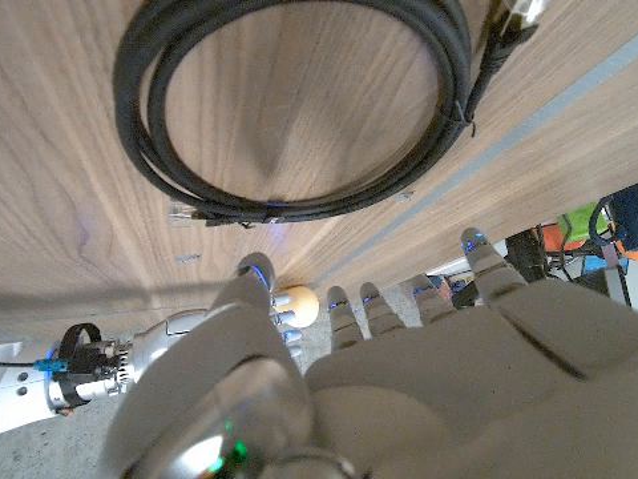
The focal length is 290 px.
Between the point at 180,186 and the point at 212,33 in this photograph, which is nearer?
the point at 212,33

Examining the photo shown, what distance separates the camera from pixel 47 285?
32.2 centimetres

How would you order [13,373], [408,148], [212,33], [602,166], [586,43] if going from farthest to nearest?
1. [13,373]
2. [602,166]
3. [408,148]
4. [586,43]
5. [212,33]

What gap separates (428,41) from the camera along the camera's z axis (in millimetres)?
120

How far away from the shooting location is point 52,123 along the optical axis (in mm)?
135

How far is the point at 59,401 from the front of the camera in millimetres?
340

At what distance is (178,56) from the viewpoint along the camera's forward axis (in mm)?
112

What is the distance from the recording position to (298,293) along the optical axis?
0.523 meters

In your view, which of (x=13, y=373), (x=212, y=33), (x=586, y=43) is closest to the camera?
(x=212, y=33)

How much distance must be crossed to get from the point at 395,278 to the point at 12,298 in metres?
0.585

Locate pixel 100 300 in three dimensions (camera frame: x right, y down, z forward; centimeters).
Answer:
(-29.4, 7.6, 40.9)

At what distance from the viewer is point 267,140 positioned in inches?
6.47

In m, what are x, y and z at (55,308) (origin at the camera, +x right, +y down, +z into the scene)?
(-0.354, 0.086, 0.411)

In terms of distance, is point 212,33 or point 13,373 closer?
point 212,33

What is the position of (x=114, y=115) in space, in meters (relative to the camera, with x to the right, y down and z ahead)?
(-0.082, -0.046, 0.126)

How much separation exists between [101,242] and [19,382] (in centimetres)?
21.2

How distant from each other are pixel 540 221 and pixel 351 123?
0.379m

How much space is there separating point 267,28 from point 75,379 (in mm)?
412

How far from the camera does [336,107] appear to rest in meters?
0.150

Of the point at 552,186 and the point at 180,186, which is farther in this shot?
the point at 552,186

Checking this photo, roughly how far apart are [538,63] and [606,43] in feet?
0.099

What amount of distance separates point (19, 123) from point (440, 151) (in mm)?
204

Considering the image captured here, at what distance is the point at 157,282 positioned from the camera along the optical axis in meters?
0.376
